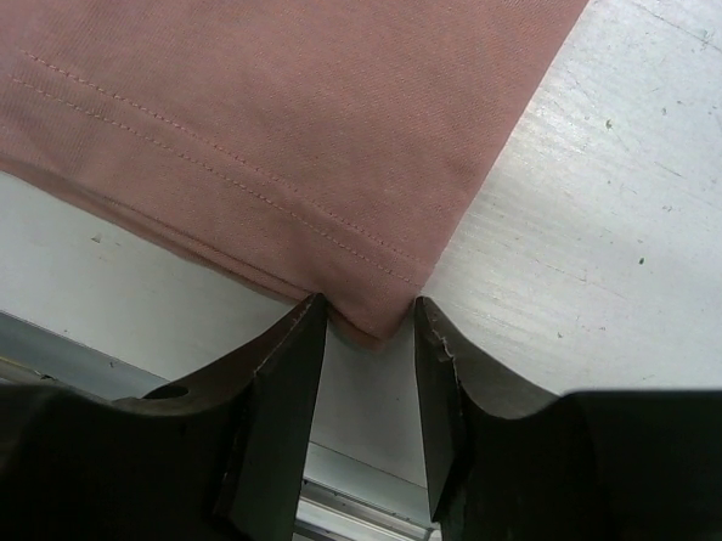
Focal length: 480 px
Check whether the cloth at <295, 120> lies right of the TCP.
no
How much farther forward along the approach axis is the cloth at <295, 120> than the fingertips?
Looks like 3.6cm.
